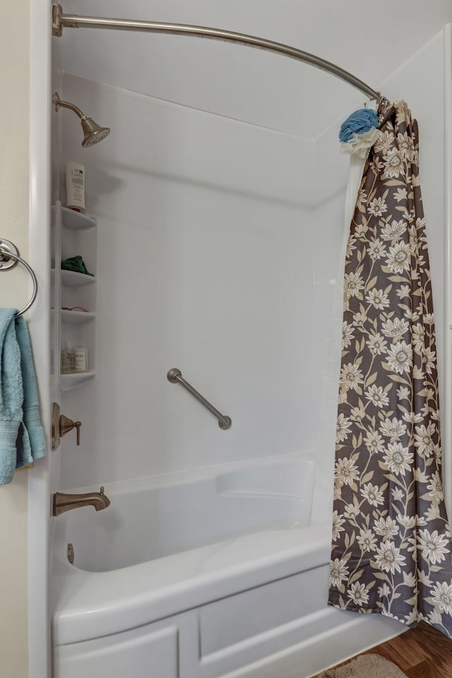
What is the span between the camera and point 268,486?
2.03 meters

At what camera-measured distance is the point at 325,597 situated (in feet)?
4.24

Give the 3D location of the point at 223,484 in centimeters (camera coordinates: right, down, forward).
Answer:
(-1, 76, 192)

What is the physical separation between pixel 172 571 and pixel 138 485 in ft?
2.28

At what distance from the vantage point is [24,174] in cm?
92

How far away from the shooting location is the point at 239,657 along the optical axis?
3.80ft

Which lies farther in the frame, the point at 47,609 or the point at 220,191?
the point at 220,191

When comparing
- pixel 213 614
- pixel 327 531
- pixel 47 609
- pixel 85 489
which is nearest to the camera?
pixel 47 609

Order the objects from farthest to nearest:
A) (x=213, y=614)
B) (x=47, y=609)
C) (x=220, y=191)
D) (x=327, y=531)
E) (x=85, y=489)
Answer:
(x=220, y=191) → (x=85, y=489) → (x=327, y=531) → (x=213, y=614) → (x=47, y=609)

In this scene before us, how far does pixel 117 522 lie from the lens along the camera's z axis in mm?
1629

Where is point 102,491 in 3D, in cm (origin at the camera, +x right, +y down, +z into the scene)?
(-41, 51, 124)

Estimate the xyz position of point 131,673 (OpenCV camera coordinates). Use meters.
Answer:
(-0.26, 0.91, 1.00)

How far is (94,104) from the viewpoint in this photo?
175cm

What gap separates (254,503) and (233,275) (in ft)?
4.07

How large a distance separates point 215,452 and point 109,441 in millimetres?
561

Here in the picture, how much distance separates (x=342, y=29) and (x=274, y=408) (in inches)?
70.3

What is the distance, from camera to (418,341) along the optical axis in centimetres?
134

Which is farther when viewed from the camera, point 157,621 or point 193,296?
point 193,296

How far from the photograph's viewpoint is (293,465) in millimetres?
2078

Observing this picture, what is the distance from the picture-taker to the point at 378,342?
55.4 inches

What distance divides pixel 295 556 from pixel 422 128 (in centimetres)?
171

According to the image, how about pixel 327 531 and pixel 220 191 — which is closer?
pixel 327 531

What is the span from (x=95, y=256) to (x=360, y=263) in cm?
118
